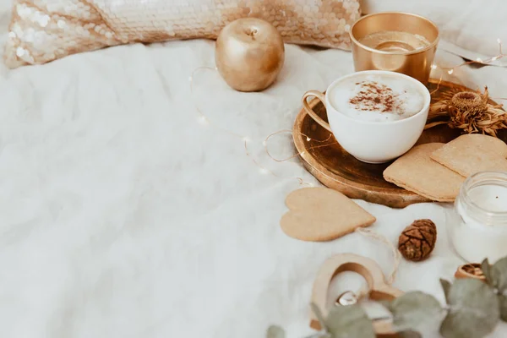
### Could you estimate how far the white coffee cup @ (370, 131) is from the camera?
80.9 centimeters

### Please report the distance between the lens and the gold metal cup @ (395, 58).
88.8 centimeters

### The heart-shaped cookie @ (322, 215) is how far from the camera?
79.6 centimeters

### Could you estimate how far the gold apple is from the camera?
93.5 centimeters

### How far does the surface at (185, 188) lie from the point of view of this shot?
84.5 centimeters

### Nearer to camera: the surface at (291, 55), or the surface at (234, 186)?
the surface at (234, 186)

